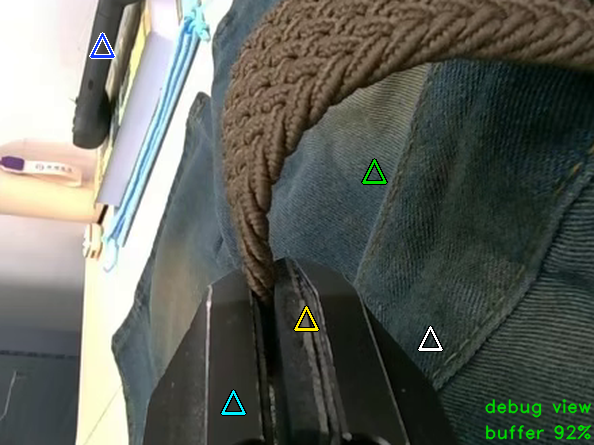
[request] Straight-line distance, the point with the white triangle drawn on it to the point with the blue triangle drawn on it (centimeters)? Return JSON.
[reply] {"result_cm": 52.2}
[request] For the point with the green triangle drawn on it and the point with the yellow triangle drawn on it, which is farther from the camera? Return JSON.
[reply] {"result": "point with the green triangle drawn on it"}
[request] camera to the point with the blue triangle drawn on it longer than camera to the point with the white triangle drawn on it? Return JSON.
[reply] {"result": true}
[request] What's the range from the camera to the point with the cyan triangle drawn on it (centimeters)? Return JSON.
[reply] {"result_cm": 5.9}
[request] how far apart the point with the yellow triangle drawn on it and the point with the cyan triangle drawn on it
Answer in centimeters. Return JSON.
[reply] {"result_cm": 1.7}
